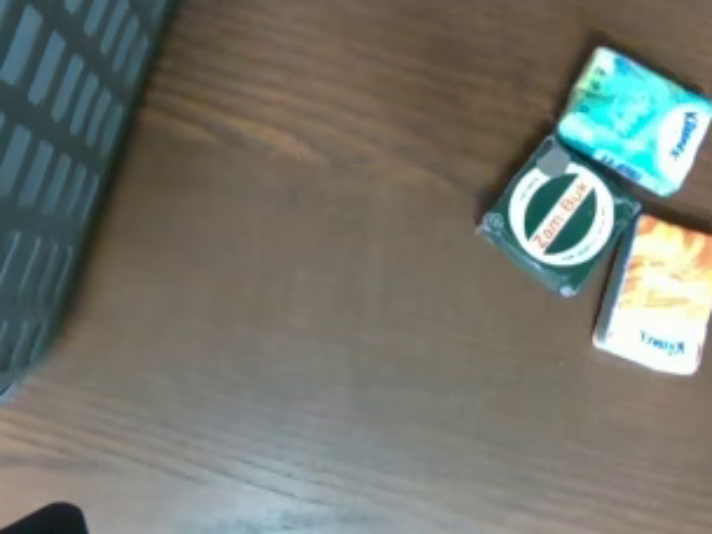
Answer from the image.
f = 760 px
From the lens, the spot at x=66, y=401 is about 42 cm away.
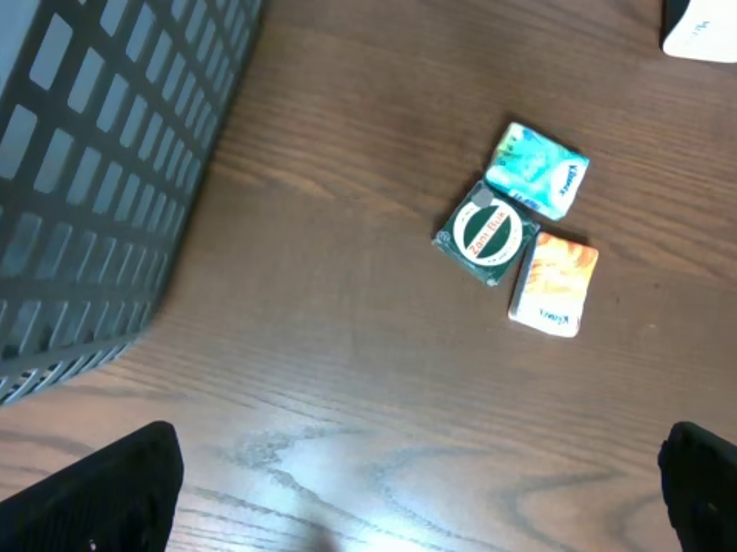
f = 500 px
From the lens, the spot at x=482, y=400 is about 41 cm away.
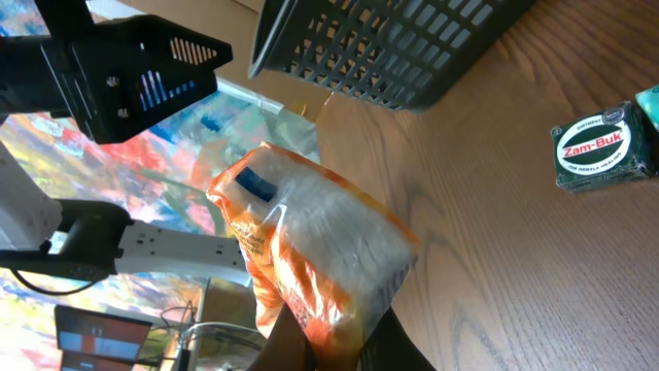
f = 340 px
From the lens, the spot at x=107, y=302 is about 163 cm away.
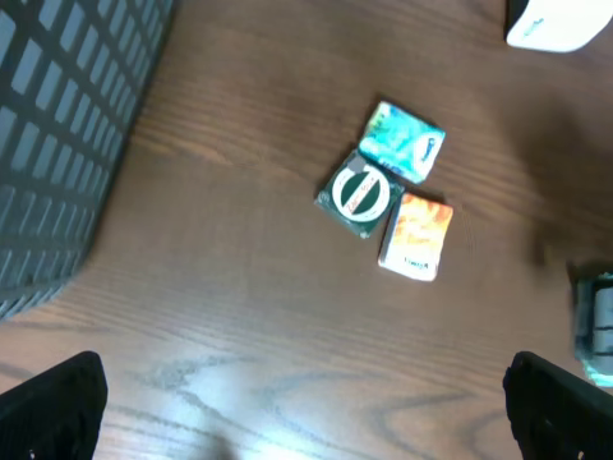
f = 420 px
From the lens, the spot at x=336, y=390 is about 41 cm away.
